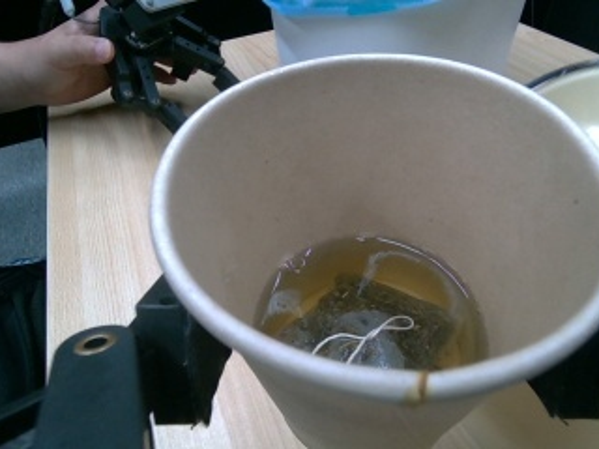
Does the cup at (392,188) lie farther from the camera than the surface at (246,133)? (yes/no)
Yes.

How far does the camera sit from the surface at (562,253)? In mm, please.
I'd estimate 72 millimeters.

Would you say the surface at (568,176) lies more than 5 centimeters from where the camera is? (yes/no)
Yes.

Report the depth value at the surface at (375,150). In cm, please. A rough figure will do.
Somewhere near 11 centimeters.

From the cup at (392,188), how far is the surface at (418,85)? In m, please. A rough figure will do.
Just about 0.04 meters.

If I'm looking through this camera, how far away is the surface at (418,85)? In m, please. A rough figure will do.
The surface at (418,85) sits about 0.09 meters away.

